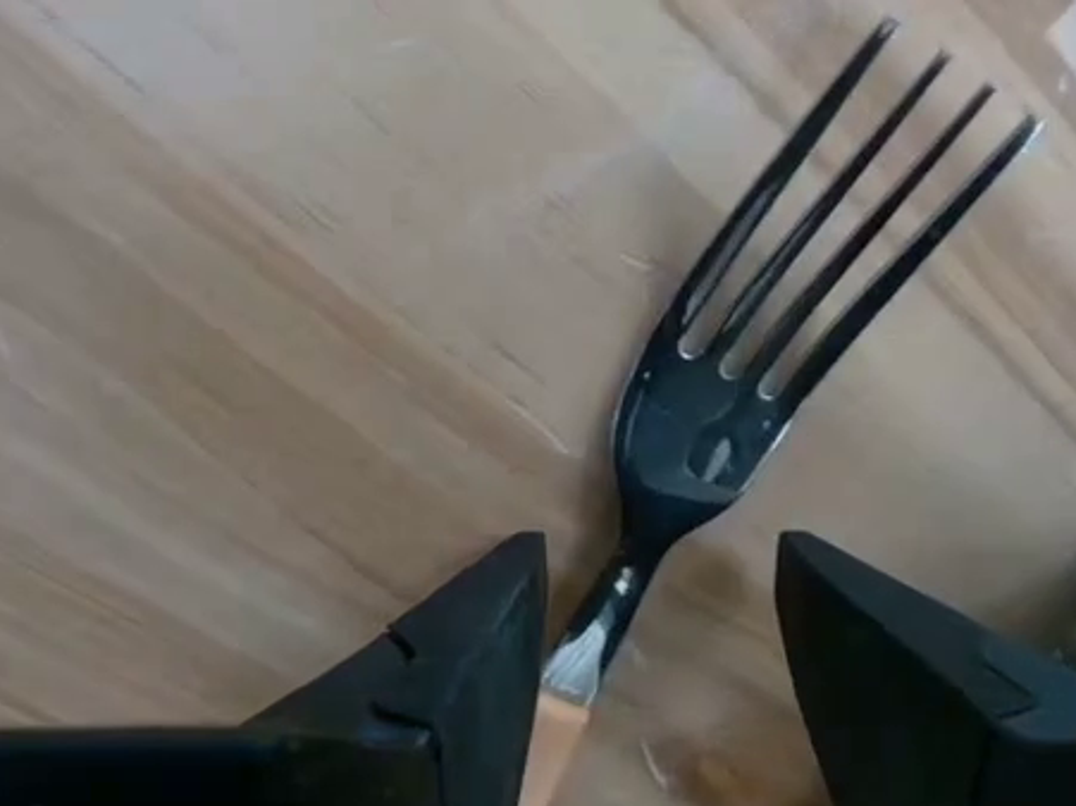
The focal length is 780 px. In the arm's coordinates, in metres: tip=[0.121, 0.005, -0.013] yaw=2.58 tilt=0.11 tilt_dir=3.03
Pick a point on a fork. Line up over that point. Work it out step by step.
Fork: pixel (762, 382)
Going straight down, the gripper lands at: (666, 565)
Gap right in the image ≈ 0.012 m
Gap up in the image ≈ 0.026 m
Image right, in the arm's axes = (cos(yaw), sin(yaw)) = (cos(2.58), sin(2.58)) = (-0.846, 0.533)
Image up, in the arm's axes = (-sin(yaw), cos(yaw)) = (-0.533, -0.846)
Move = gap right × image right + gap up × image up = 0.012 × (-0.846, 0.533) + 0.026 × (-0.533, -0.846) = (-0.024, -0.016) m
Target = tip + move = (0.121, 0.005) + (-0.024, -0.016) = (0.097, -0.011) m
Distance to move = √((-0.024)² + (-0.016)²) = 0.029 m
Lined up already (within 0.02 m)? 0.029 ≥ 0.02, so no
